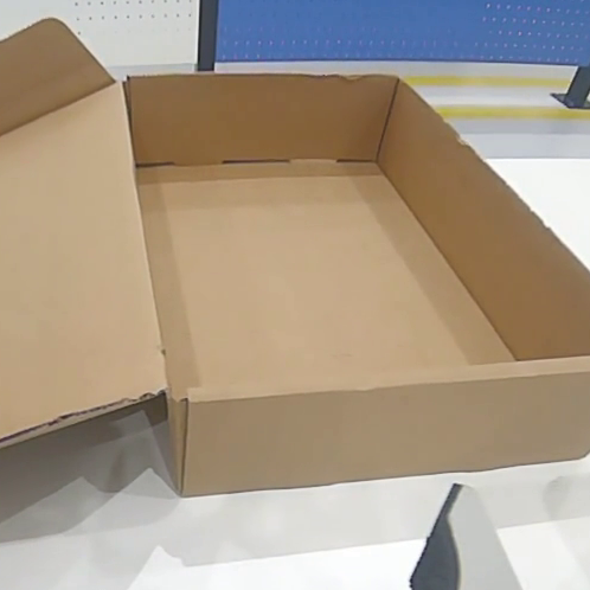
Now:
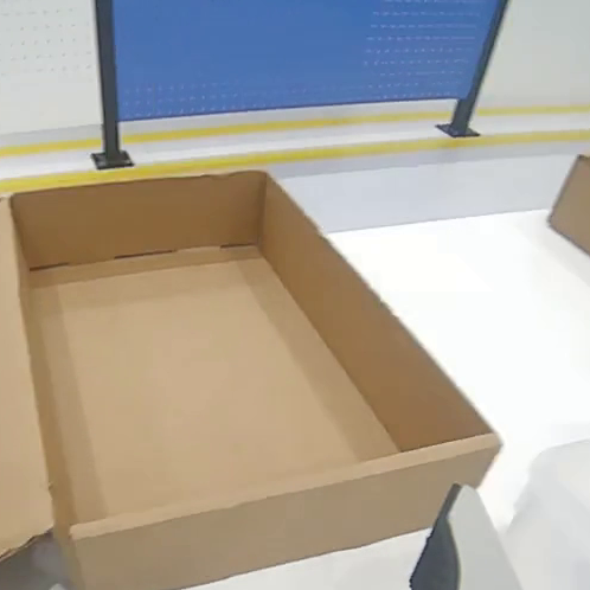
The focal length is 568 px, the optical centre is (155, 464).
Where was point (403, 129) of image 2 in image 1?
[516, 95]
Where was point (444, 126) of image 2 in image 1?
[560, 95]
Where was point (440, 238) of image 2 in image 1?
[581, 175]
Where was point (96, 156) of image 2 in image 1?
hidden
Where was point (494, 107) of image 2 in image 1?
out of view
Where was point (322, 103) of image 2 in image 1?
[434, 58]
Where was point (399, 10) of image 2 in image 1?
out of view
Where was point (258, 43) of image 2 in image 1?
out of view
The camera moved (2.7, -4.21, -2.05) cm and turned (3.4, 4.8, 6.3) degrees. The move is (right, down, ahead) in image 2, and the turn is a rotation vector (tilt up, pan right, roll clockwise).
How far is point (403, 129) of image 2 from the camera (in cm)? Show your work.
In image 1: (516, 95)
Lens distortion: too large to triangulate
Estimated depth ~ 225.3 cm
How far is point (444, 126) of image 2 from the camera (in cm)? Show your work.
In image 1: (560, 95)
Lens distortion: too large to triangulate
Estimated depth ~ 229.8 cm
